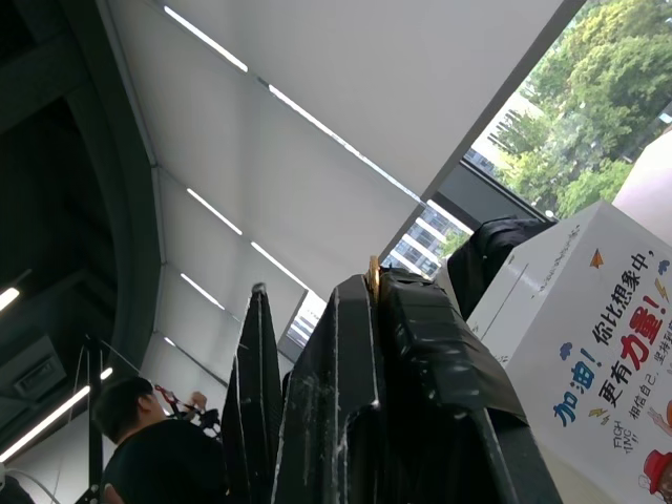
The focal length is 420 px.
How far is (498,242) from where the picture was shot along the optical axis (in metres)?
0.985

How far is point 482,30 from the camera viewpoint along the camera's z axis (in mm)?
867

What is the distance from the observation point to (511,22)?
82.7cm

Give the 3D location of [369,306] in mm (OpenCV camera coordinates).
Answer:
(8, 10, 78)

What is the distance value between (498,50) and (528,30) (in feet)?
0.219

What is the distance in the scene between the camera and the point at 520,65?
87.3cm

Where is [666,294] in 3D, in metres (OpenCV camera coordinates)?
(0.207, 0.025, 0.251)

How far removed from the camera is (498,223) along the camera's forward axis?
1.059 metres

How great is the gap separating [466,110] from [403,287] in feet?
3.321

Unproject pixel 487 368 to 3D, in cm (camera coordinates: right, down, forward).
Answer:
(2.4, 1.8, 6.3)

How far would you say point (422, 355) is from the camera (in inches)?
2.44

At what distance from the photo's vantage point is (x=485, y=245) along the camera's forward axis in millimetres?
1008

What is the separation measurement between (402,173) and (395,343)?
1224mm

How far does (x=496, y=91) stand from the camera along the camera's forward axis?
3.020 feet

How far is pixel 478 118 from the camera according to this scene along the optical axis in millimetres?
982
